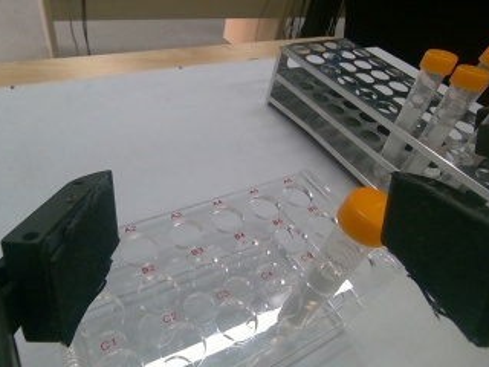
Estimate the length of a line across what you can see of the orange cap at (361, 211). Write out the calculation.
Physical span ≈ 2.1 cm
Edge pixels: (358, 242), (364, 187)
Apparent span = √((364 - 358)² + (242 - 187)²) = 55 px
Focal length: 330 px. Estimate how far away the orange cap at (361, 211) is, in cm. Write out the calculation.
Distance = focal length × physical span / apparent span = 330 × 2.1 / 55 = 12.6 cm
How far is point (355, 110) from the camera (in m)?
0.32
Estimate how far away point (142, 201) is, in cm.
26.8
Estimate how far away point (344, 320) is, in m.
0.20
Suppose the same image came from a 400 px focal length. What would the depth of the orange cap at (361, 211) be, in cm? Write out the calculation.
Distance = focal length × physical span / apparent span = 400 × 2.1 / 55 = 15.3 cm
